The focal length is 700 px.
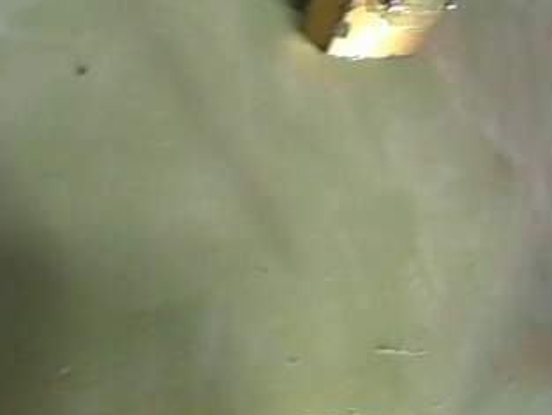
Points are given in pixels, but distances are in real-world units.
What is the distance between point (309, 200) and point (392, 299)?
0.097 ft

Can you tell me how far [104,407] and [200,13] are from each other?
5.5 centimetres

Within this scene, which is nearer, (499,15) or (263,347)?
(263,347)

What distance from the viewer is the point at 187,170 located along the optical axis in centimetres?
9.7

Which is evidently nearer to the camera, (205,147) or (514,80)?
(205,147)

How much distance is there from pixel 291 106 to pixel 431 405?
0.224 feet

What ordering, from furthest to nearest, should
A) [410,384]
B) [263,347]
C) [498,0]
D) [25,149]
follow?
[498,0]
[410,384]
[263,347]
[25,149]

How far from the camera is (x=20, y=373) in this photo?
79 millimetres

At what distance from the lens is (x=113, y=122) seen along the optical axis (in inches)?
3.50

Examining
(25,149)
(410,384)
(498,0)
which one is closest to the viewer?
(25,149)

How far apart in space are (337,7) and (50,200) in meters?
0.052

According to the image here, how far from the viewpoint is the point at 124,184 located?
0.090 m

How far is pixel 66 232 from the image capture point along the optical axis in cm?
8.3

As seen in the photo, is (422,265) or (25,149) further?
(422,265)

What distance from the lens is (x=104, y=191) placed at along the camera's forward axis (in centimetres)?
8.7

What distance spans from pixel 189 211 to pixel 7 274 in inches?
1.04

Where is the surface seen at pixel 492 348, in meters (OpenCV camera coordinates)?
(0.051, 0.033, 0.159)

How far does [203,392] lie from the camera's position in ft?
0.318

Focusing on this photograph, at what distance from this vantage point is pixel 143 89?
0.092 metres

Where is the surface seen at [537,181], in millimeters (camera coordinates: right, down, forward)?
(70, -7, 182)

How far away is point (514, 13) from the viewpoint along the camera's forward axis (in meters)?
0.178

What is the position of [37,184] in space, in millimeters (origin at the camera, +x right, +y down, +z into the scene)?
(-27, -3, 81)

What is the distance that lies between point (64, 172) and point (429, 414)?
0.296 ft
